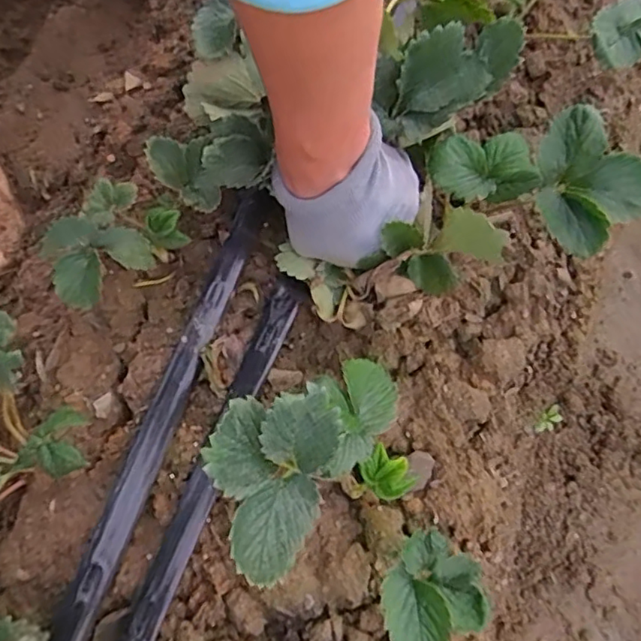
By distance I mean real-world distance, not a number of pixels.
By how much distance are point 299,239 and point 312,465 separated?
0.167m

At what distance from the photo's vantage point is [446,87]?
376 millimetres

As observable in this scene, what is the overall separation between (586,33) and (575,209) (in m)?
0.237

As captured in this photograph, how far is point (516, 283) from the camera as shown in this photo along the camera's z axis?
0.458 metres

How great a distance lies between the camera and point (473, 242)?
0.392 metres

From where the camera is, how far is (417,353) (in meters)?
0.433

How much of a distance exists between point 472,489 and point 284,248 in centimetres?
22.3

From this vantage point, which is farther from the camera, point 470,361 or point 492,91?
point 470,361

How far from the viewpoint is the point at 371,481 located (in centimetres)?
38.3

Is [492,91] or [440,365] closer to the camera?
[492,91]

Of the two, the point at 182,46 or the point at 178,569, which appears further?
the point at 182,46

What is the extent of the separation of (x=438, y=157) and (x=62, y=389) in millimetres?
321

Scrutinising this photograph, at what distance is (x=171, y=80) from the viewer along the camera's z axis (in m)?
0.615

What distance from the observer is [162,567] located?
376mm

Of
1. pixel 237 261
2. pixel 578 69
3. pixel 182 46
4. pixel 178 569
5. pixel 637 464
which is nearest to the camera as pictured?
pixel 178 569

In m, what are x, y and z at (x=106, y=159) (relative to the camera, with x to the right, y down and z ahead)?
(-0.223, -0.168, 0.608)

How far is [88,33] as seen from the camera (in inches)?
37.75

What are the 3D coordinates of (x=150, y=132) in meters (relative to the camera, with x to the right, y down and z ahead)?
(-0.174, -0.192, 0.595)

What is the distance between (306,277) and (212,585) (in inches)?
8.66

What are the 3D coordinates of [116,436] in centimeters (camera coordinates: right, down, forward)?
(-14.2, 8.1, 40.4)

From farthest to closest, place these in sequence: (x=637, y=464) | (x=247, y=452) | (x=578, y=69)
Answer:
(x=637, y=464) > (x=578, y=69) > (x=247, y=452)

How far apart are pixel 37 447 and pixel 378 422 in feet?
0.706

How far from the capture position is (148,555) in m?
0.390
